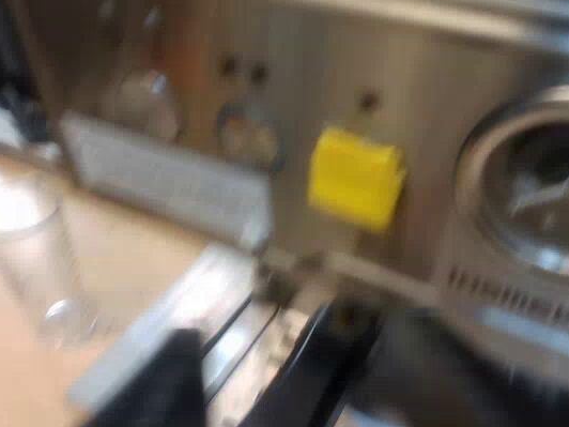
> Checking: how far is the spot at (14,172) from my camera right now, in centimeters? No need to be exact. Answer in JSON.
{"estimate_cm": 62}
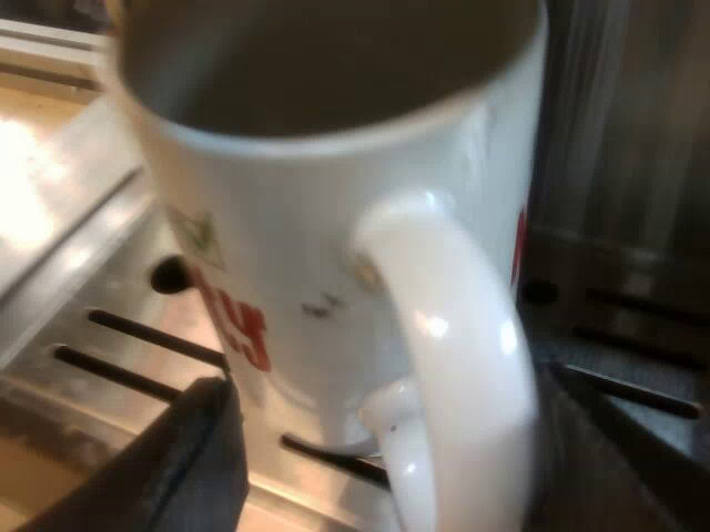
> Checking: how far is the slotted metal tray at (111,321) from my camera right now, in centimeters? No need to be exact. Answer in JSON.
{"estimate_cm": 21}
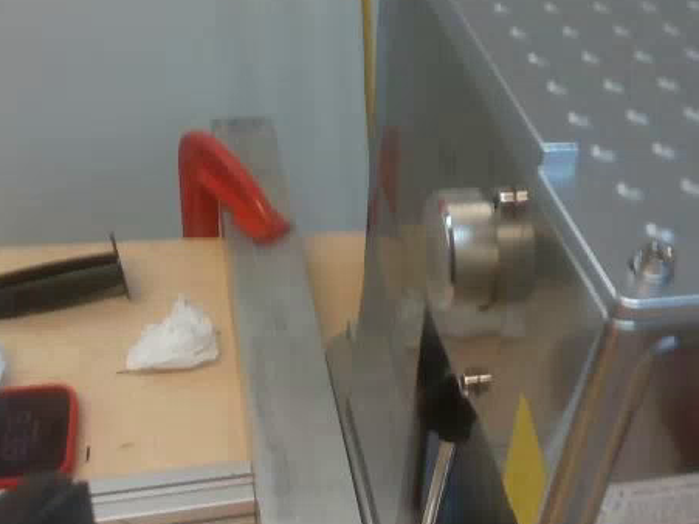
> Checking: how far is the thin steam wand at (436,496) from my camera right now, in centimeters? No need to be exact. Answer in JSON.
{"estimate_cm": 40}
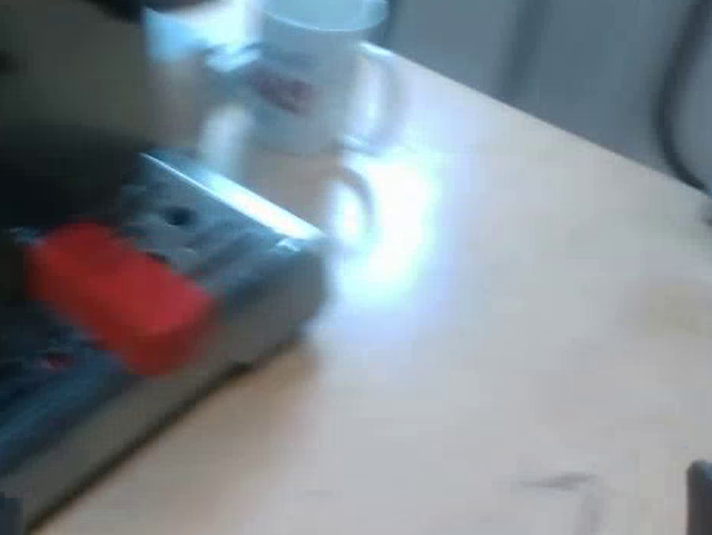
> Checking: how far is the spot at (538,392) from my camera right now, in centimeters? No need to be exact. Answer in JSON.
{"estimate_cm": 50}
